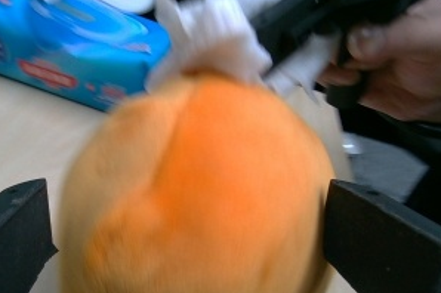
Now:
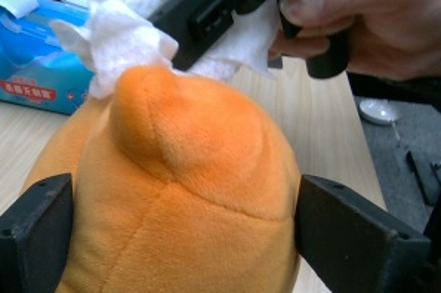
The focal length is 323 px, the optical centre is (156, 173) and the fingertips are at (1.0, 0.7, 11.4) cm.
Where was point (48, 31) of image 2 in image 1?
[76, 22]
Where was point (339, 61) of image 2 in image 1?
[354, 94]
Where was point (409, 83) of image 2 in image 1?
[406, 124]
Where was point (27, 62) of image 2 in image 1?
[56, 49]
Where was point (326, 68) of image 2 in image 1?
[339, 98]
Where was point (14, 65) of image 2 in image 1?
[40, 49]
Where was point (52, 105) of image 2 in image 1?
[70, 93]
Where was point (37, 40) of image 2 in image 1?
[65, 28]
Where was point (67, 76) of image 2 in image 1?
[91, 67]
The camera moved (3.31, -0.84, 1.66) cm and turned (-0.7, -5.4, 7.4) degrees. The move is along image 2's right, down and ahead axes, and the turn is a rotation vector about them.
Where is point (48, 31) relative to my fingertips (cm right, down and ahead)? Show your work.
Same point in image 1: (76, 22)
Lens distortion: small
Corrected for the turn = (76, 22) rotated by (0.7, 5.4, -7.4) degrees = (89, 30)
Disparity in x = 89 - 48 = 41 px
Pixels from centre = 89 - 156 = -67 px
Depth = (focal length · move right - pixels from centre · move ahead) / disparity = (323 · 3.31 - (-67) · 1.66) / 41 = (1069.13 - (-111.22)) / 41 = 1180.35 / 41 = 28.8 cm
Right of the camera ≈ -9.8 cm
Down from the camera ≈ -12.8 cm
From the fingertips = (right, down, depth) - fingertips = (-9.8, -12.8, 28.8) - (1.0, 0.7, 11.4) = (-10.8, -13.5, 17.4) cm
Between the fingers? no
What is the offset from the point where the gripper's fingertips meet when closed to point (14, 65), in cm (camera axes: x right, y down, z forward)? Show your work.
Same point in image 1: (40, 49)
Lens distortion: small
Corrected for the turn = (40, 49) rotated by (0.7, 5.4, -7.4) degrees = (58, 62)
Disparity in x = 58 - 14 = 44 px
Pixels from centre = 58 - 156 = -98 px
Depth = (focal length · move right - pixels from centre · move ahead) / disparity = (323 · 3.31 - (-98) · 1.66) / 44 = (1069.13 - (-162.68)) / 44 = 1231.81 / 44 = 28.0 cm
Right of the camera ≈ -12.5 cm
Down from the camera ≈ -9.4 cm
From the fingertips = (right, down, depth) - fingertips = (-12.5, -9.4, 28.0) - (1.0, 0.7, 11.4) = (-13.5, -10.1, 16.6) cm
Between the fingers? no
